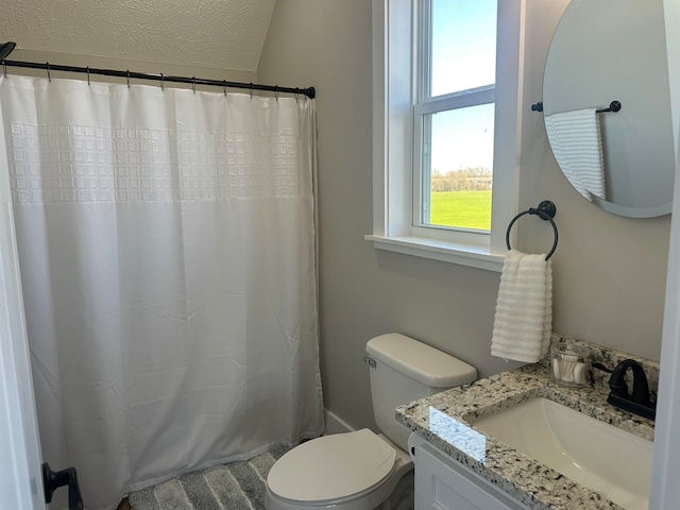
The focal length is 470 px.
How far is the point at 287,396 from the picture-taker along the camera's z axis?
2.44 m

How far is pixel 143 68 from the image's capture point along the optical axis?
2662 mm

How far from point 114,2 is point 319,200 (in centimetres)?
140

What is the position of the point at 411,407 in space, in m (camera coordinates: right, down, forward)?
(0.18, 0.37, 1.16)

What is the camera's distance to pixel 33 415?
90 centimetres

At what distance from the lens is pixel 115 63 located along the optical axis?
259 centimetres

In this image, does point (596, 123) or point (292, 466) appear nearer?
point (596, 123)

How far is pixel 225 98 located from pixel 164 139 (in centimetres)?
34

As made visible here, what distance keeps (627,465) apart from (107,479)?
1998 mm

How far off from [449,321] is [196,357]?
1211 millimetres

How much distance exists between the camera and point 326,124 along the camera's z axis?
7.47ft

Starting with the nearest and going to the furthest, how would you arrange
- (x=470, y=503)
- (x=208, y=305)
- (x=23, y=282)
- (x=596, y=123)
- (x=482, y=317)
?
(x=470, y=503) → (x=596, y=123) → (x=482, y=317) → (x=23, y=282) → (x=208, y=305)

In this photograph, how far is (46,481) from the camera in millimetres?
833

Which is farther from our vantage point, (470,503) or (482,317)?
(482,317)

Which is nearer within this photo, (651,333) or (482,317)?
(651,333)

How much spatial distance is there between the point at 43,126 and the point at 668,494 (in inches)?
83.0

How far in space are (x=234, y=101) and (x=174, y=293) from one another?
0.91 meters

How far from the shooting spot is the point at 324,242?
2.42 meters

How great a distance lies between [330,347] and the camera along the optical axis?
2471 millimetres

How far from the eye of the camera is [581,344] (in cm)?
124

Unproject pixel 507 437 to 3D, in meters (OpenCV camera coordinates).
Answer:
(0.41, 0.45, 1.15)

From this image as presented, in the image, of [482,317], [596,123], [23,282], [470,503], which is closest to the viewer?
[470,503]

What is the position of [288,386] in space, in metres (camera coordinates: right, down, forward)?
(-0.27, 0.68, 2.43)
